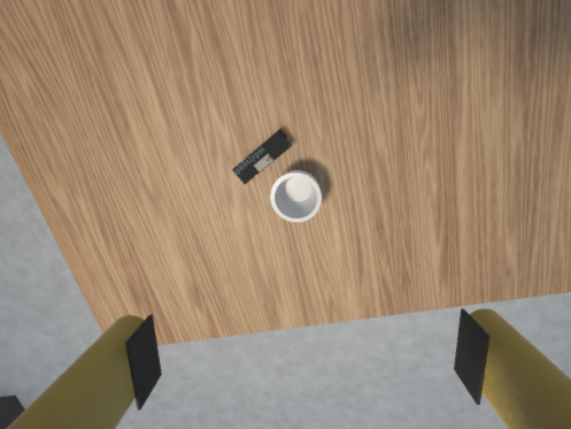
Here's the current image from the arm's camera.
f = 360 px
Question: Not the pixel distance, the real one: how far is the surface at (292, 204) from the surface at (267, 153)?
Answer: approximately 2.7 inches

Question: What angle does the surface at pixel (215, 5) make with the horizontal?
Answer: approximately 0°

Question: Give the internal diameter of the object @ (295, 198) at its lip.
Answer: approximately 1.9 inches

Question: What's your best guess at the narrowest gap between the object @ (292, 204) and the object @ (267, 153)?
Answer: approximately 0.7 inches

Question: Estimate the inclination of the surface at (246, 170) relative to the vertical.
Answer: approximately 90°

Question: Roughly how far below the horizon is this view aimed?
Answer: approximately 70°

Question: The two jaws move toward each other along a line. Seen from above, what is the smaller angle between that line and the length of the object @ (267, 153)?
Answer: approximately 37°

